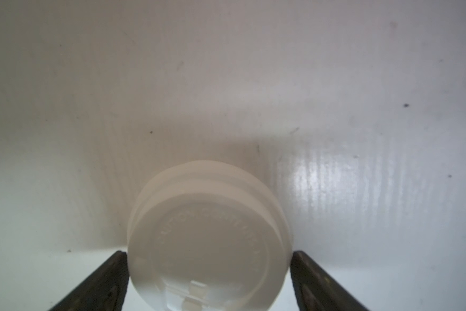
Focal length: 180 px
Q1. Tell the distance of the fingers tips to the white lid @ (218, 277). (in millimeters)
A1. 17 mm.

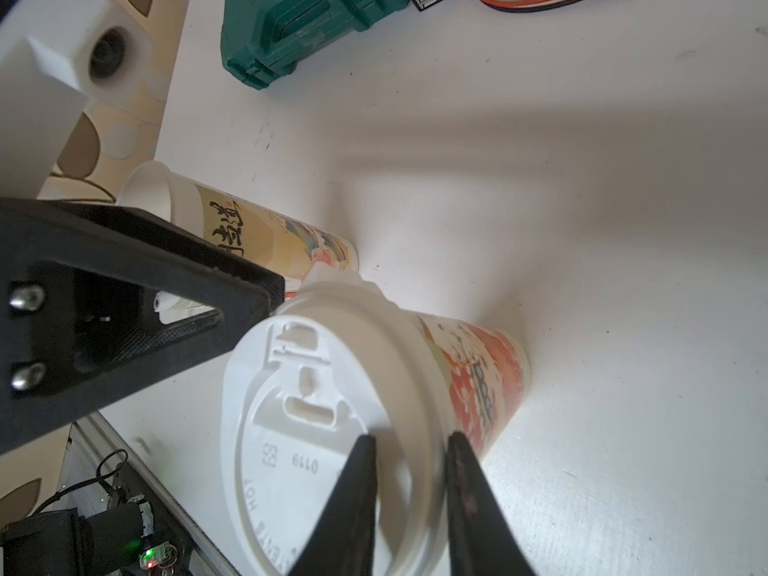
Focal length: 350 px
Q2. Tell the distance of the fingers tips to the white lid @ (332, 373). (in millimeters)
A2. 31 mm.

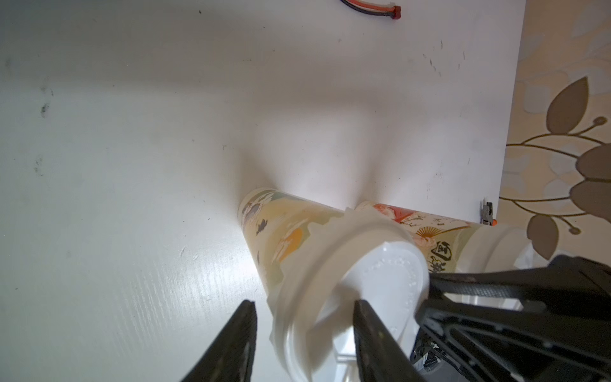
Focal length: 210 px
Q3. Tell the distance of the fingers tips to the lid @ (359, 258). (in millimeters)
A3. 33 mm.

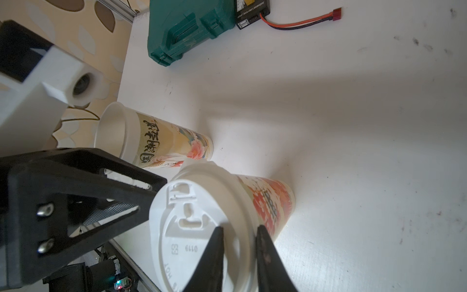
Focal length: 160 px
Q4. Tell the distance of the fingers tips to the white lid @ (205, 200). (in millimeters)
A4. 29 mm.

